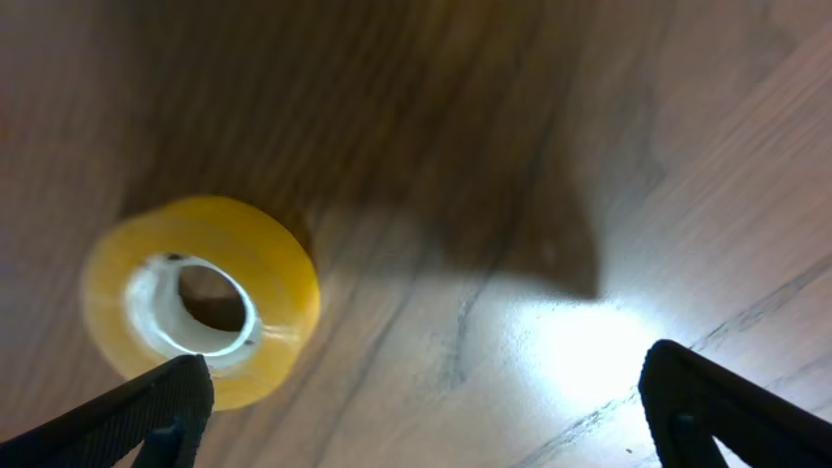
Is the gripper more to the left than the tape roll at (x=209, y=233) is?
No.
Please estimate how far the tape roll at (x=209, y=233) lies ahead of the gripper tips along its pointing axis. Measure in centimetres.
1.6
